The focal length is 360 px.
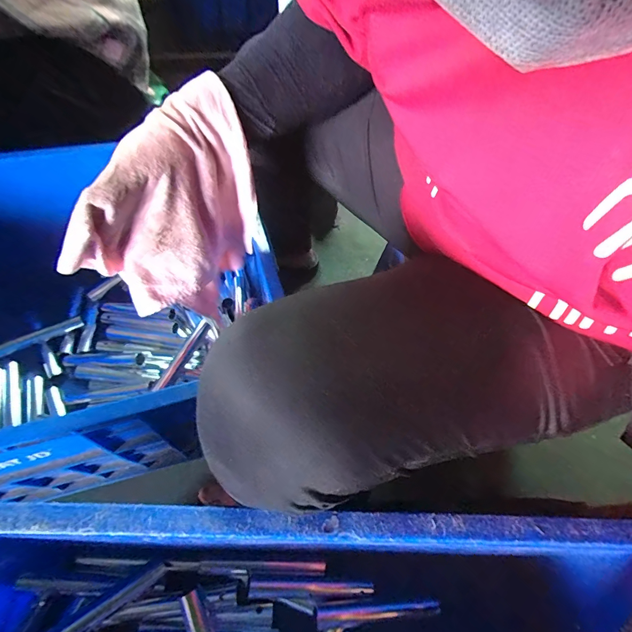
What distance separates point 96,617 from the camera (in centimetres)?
34.0

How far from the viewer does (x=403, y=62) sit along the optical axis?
227mm

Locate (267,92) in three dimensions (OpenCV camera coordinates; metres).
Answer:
(-0.047, -0.219, 0.351)

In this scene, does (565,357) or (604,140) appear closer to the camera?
(604,140)

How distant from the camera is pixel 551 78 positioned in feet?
0.478

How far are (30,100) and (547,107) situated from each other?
52.4 cm

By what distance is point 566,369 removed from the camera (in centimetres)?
24.5

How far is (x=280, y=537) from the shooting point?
0.233 m

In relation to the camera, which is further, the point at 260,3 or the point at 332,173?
the point at 260,3

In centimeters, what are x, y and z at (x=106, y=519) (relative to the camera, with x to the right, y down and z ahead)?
(-13.4, 13.0, 23.0)

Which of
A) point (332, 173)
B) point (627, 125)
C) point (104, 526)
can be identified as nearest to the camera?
point (627, 125)

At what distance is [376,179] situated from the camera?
441 millimetres

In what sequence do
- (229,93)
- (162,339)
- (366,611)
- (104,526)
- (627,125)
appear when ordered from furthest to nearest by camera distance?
1. (162,339)
2. (366,611)
3. (229,93)
4. (104,526)
5. (627,125)

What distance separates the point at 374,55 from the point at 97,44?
62.0 cm

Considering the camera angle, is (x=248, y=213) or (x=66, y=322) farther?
(x=66, y=322)

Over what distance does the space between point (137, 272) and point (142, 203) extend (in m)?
0.080

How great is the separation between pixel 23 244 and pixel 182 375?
357mm

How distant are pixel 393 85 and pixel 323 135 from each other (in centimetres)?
21.0

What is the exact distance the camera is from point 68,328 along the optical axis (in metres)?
0.594

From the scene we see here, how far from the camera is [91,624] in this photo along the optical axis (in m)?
0.338

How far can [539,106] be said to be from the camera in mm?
153

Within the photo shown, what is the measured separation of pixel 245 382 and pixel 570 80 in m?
0.222

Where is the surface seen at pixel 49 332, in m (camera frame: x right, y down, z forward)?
(-0.429, 0.027, 0.581)
